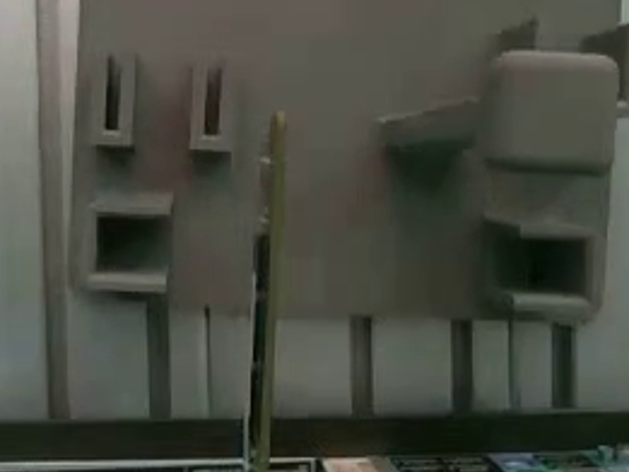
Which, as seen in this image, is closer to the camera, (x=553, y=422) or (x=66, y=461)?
(x=66, y=461)

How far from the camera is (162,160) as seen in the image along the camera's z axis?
1.181ft

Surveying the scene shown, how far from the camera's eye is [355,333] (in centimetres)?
38.0

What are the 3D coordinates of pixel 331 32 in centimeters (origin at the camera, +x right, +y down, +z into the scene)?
(0.6, -7.8, 36.5)

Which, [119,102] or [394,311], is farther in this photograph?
[394,311]

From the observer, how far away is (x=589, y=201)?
37.1cm

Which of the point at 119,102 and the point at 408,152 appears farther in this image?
the point at 408,152

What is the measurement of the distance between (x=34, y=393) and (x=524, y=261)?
7.60 inches

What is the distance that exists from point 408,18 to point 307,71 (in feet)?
0.143

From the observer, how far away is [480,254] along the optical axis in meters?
0.379

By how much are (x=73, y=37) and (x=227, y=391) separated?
0.493ft

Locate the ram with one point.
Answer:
(266, 309)

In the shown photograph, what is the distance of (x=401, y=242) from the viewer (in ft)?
1.230

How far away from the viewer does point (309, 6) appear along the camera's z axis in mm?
364

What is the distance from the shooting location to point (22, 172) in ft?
1.179

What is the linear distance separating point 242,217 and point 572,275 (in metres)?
0.121

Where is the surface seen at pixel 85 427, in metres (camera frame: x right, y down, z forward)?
(-0.086, 0.072, 0.352)

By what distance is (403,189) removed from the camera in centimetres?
37.3
